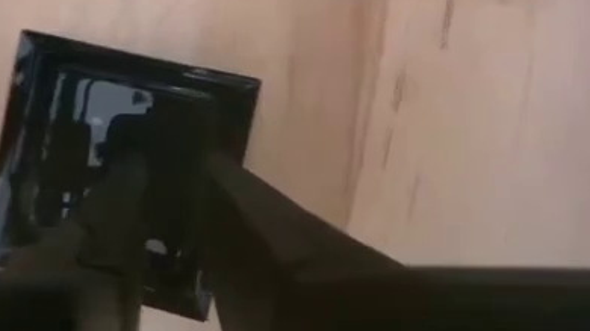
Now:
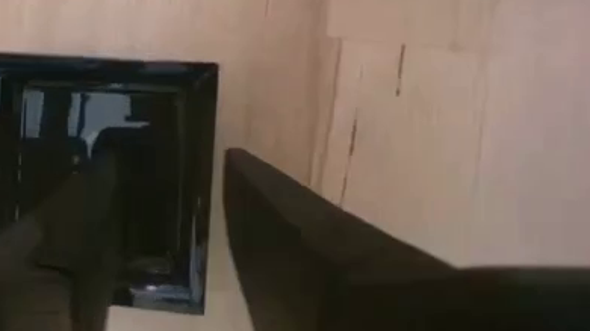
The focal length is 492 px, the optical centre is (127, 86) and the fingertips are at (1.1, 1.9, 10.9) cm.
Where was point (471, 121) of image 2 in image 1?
[518, 77]
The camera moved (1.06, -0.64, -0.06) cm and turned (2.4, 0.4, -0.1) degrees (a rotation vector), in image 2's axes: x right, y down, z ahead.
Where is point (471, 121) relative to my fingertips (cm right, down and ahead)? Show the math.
Same point in image 1: (518, 77)
Lens distortion: small
With the camera's turn undone = (518, 77) rotated by (-2.4, -0.4, 0.1) degrees = (512, 98)
Parallax in x = 512 - 471 = 41 px
Pixels from centre = 512 - 127 = 385 px
Depth = (focal length * move right - pixels from centre * move ahead) / parallax = (492 * 1.06 - 385 * (-0.06)) / 41 = (521.52 - (-23.1)) / 41 = 544.62 / 41 = 13.3 cm
Right of the camera = (x - centre x) * depth / focal length = (471 - 127) * 13.3 / 492 = 9.3 cm
Down from the camera = (y - centre y) * depth / focal length = (121 - 86) * 13.3 / 492 = 0.9 cm
Offset = (right, down, depth) - fingertips = (9.3, 0.9, 13.3) - (1.1, 1.9, 10.9) = (8.2, -1.0, 2.4) cm
If I closed now, would that point be between the fingertips? no
